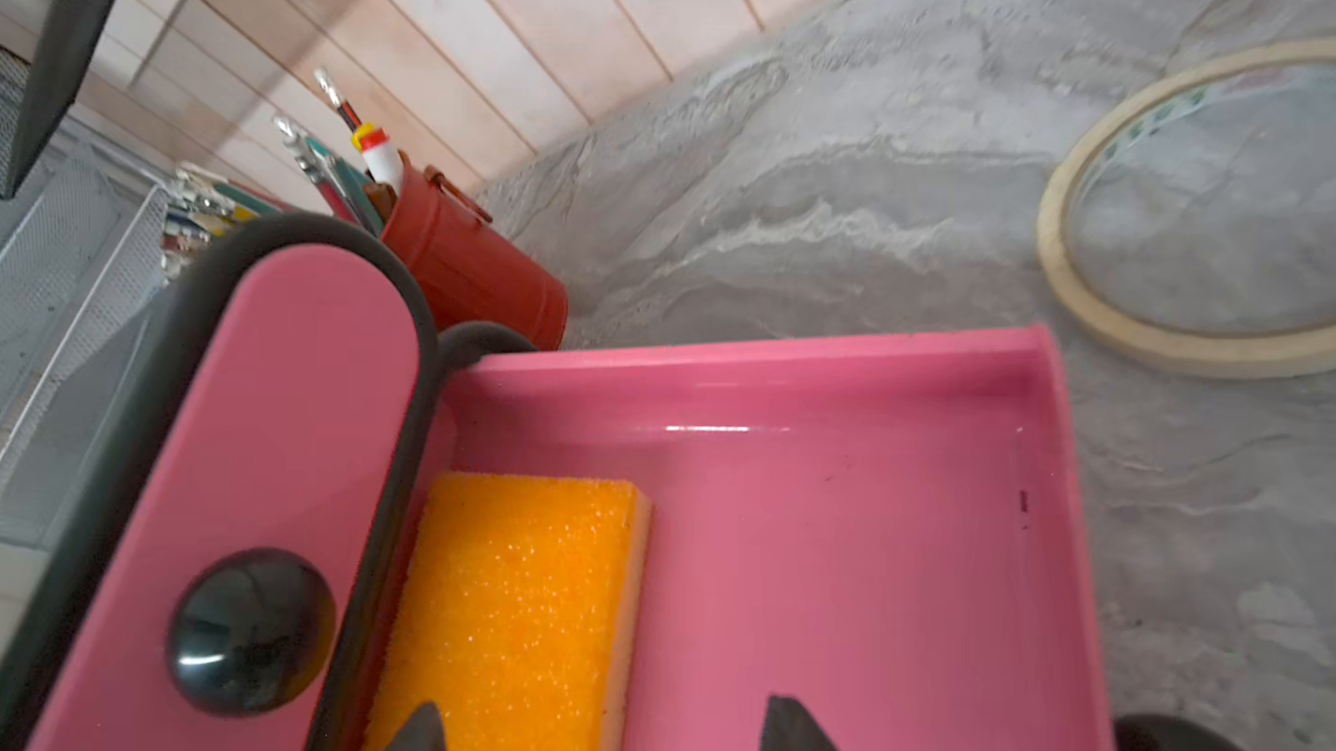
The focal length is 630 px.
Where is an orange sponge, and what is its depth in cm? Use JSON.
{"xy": [518, 623], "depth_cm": 17.7}
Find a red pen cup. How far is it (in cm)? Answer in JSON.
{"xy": [467, 263], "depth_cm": 32.5}
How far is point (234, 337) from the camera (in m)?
0.150
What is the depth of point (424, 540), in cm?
19.7
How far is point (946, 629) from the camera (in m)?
0.149
